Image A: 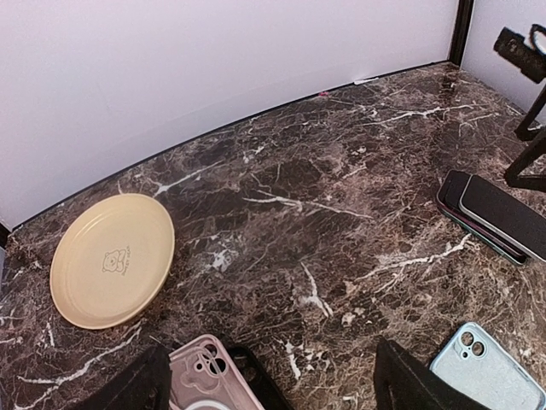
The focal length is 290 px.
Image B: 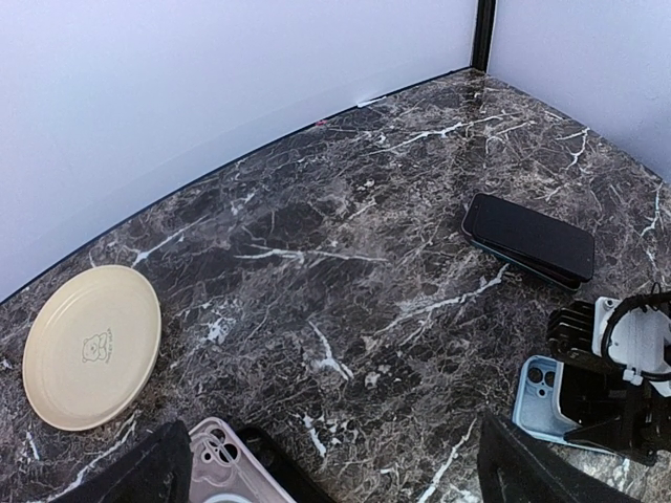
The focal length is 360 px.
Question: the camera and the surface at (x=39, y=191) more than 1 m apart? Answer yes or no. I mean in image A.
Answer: No.

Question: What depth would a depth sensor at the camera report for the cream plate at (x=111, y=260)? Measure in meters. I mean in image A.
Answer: 0.353

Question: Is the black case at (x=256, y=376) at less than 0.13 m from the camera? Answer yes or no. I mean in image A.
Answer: No.

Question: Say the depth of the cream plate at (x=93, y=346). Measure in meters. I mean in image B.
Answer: 0.335

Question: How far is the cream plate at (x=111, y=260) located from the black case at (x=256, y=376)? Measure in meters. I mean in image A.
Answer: 0.241

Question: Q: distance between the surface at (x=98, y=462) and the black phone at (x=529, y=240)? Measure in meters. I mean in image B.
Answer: 0.499

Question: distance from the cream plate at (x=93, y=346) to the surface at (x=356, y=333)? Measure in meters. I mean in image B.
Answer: 0.291

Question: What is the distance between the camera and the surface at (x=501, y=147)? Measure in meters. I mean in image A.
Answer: 0.395

